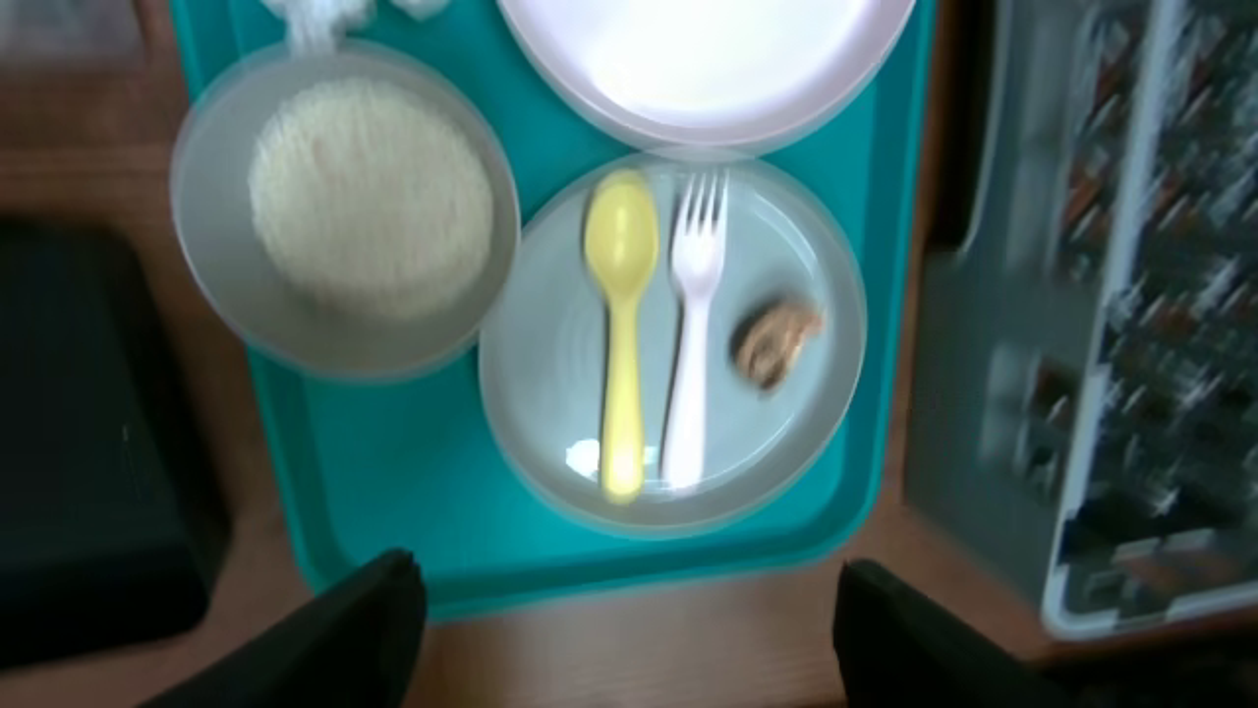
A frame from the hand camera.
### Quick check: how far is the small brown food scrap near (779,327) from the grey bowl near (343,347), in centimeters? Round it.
around 19 centimeters

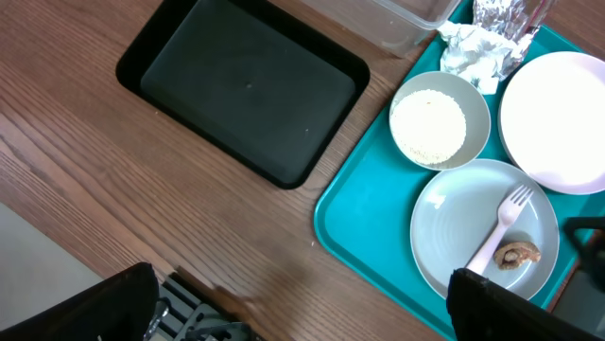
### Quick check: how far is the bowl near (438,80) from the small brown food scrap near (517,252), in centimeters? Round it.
around 23 centimeters

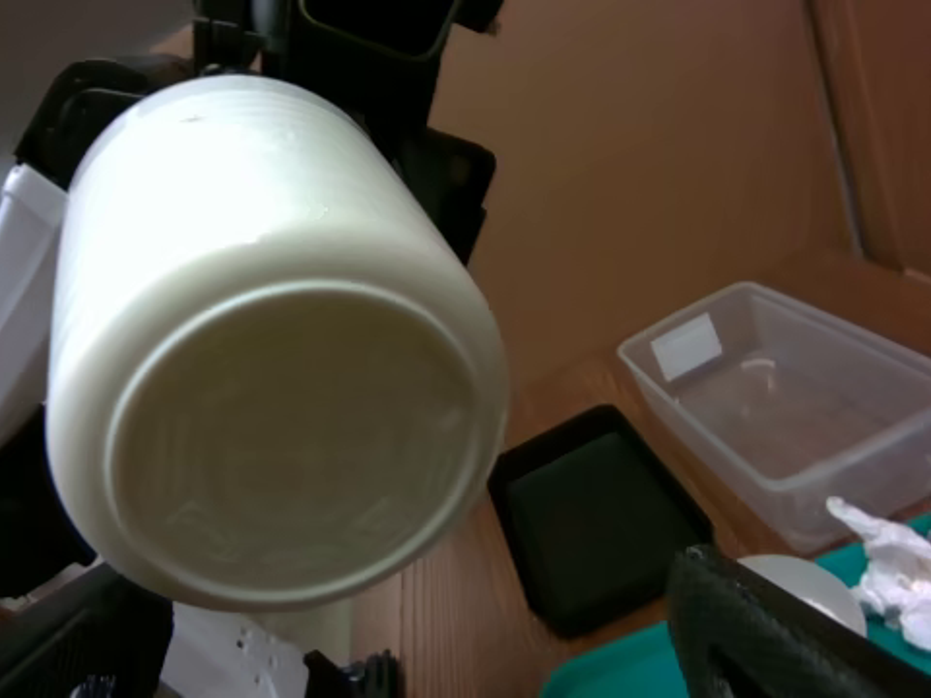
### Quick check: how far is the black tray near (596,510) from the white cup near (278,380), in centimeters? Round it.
around 70 centimeters

